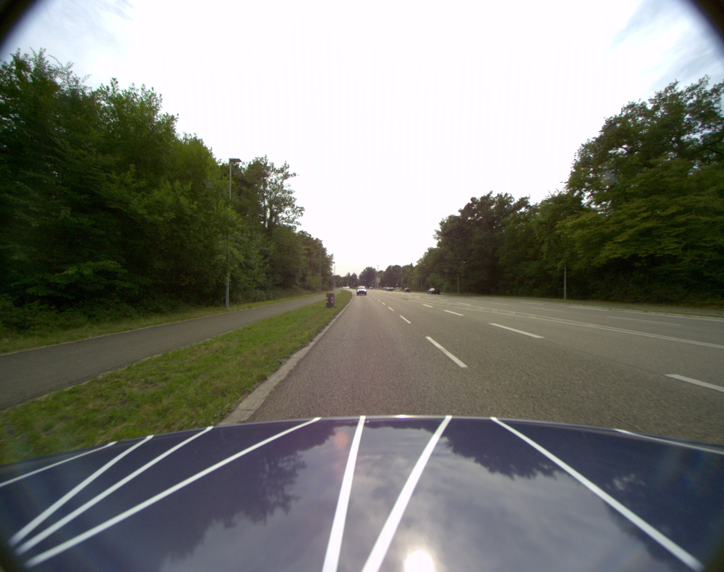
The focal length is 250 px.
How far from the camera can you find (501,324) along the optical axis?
1089 centimetres

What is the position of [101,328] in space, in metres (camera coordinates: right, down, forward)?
(-8.58, 1.28, 8.32)

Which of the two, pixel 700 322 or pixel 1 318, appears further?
pixel 700 322

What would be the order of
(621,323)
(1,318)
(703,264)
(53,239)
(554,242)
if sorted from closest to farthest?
(1,318), (53,239), (621,323), (703,264), (554,242)

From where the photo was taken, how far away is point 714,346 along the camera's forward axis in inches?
272

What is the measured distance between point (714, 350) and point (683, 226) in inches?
909

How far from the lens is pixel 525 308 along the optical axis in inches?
742

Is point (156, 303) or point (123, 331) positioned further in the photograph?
point (156, 303)

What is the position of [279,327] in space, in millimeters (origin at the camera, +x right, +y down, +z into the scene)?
(-3641, 1657, 10984)

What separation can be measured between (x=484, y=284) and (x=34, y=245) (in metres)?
61.1

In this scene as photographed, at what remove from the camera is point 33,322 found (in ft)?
23.0

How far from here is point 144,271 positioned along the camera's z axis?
12764 millimetres

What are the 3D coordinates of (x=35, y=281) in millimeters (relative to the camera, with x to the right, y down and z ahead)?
(-10020, -224, 7779)

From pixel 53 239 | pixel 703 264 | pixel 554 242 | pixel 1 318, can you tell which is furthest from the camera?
pixel 554 242

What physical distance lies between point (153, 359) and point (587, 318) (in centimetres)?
1784

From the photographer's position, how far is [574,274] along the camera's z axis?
96.0ft

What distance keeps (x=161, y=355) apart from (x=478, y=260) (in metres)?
44.3

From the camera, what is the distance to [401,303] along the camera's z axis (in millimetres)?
25535

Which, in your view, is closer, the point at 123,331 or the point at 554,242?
the point at 123,331

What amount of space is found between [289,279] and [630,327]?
33037 millimetres

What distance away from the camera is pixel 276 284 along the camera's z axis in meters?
29.1

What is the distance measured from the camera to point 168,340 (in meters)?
7.52

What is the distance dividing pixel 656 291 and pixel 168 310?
106ft
